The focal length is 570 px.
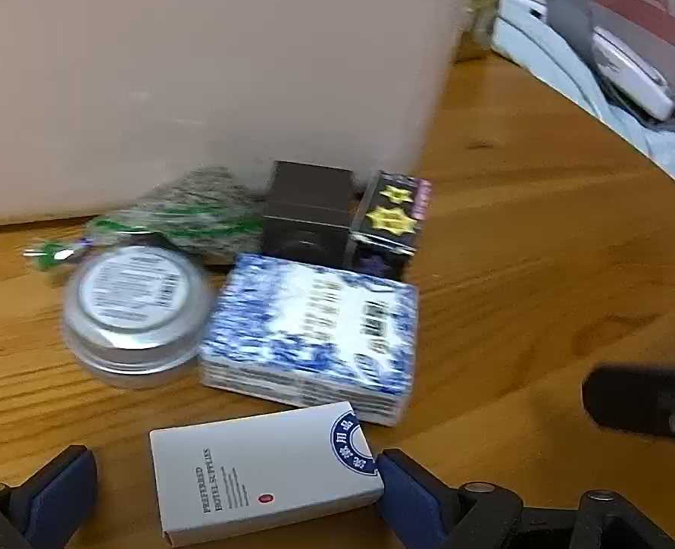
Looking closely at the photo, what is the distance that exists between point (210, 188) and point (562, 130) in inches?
11.34

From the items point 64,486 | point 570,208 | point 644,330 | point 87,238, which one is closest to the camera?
point 64,486

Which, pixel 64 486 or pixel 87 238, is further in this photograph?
pixel 87 238

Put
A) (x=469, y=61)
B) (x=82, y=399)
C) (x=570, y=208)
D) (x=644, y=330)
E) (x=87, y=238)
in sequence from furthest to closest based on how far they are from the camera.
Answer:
(x=469, y=61) → (x=570, y=208) → (x=644, y=330) → (x=87, y=238) → (x=82, y=399)

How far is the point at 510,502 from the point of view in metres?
0.10

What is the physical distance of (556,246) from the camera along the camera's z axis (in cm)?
26.7

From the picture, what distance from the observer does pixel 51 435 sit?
0.15 meters

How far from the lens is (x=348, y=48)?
0.20 meters

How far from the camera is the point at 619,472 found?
6.89 inches

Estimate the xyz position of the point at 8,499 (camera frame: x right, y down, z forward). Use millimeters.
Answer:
(-61, 42, 88)

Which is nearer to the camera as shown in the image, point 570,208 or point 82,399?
point 82,399

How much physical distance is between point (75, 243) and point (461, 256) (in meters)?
0.16

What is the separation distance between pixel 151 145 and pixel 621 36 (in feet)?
2.53

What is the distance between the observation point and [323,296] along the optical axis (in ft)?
0.60

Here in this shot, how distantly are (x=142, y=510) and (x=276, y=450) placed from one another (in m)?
0.04

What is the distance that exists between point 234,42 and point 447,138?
180mm

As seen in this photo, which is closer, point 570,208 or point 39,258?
point 39,258

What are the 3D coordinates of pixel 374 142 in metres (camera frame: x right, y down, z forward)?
(0.017, -0.056, 0.234)

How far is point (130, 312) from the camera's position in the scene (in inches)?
6.57

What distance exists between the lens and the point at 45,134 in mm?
183

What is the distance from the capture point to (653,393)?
5.42 inches

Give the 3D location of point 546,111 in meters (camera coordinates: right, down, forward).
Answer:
(0.162, -0.124, 0.399)

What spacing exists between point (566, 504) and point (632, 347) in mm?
91
